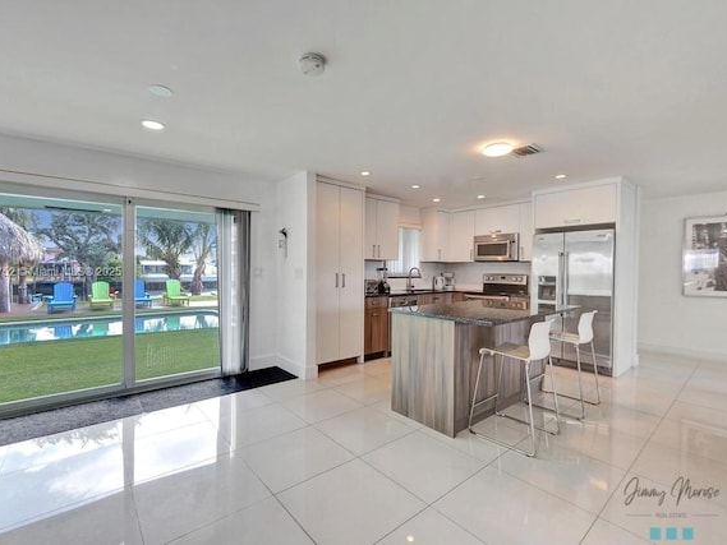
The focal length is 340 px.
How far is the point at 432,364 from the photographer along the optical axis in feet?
9.56

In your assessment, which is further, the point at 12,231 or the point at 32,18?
the point at 12,231

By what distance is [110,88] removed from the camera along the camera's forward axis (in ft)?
7.11

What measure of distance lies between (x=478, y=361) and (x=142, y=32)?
3.13 metres

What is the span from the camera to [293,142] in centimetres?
311

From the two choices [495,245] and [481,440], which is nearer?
[481,440]

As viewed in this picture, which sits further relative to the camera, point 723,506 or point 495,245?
point 495,245

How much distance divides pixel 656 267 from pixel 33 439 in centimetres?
781

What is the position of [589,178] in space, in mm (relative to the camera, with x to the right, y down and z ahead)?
(2764, -1154, 4197)

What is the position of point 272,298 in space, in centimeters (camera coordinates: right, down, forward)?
(-123, 35, 467)

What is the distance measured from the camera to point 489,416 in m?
3.12

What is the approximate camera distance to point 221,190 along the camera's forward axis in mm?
4176

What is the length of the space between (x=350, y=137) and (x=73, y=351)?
352 cm

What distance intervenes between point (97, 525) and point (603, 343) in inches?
200

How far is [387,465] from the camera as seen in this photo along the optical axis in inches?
92.3

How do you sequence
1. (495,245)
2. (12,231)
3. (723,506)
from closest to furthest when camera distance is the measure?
(723,506) → (12,231) → (495,245)

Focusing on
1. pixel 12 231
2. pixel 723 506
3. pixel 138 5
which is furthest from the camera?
pixel 12 231

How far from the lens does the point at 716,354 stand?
492 centimetres

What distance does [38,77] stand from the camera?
6.71ft

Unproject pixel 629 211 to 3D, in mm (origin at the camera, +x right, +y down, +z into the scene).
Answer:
(3438, -792, 4441)

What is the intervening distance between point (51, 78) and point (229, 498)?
2700mm

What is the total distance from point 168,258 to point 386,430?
3.09m

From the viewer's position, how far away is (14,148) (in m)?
3.02
